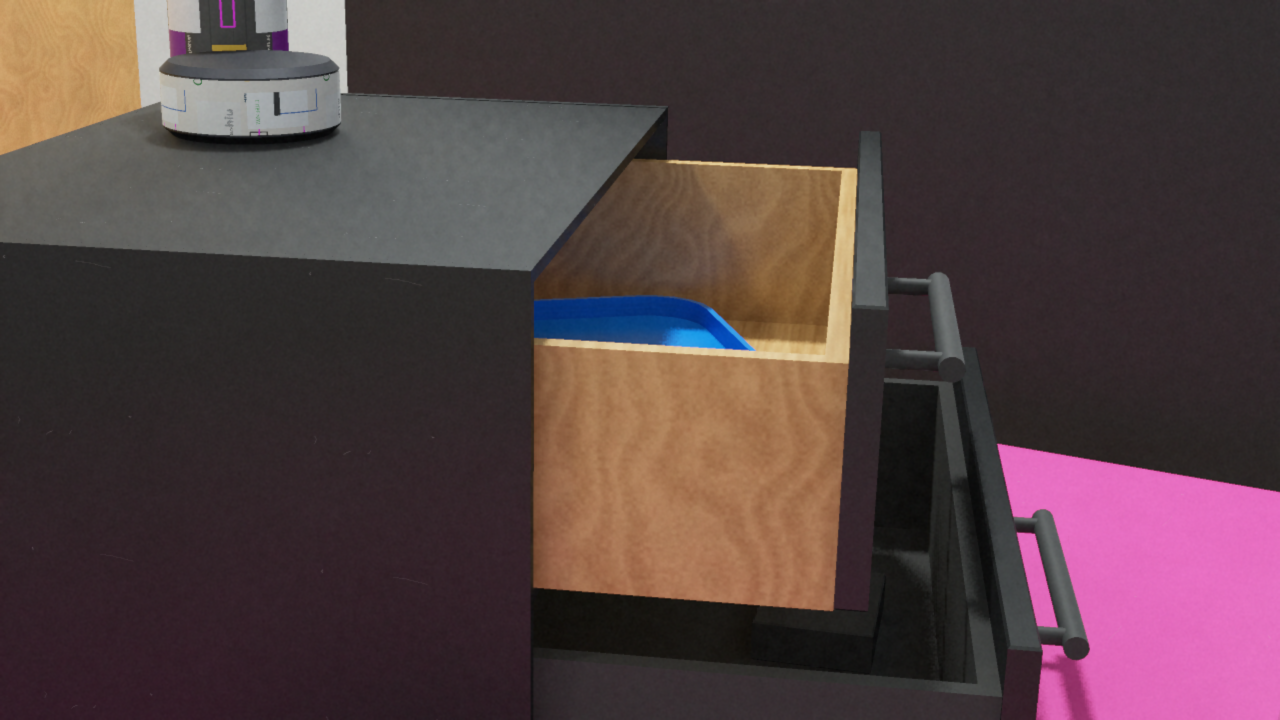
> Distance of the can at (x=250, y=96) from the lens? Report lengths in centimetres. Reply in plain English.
In camera coordinates, the can at (x=250, y=96) has a depth of 74.6 centimeters.
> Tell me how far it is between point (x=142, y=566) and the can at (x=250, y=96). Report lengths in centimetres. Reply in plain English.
distance from point (x=142, y=566) to the can at (x=250, y=96) is roughly 25.2 centimeters
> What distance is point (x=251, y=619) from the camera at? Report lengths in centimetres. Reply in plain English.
Point (x=251, y=619) sits 58.8 centimeters from the camera.
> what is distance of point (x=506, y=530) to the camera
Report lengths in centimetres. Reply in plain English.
Point (x=506, y=530) sits 56.4 centimeters from the camera.
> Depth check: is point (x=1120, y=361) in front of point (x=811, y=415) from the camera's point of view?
no
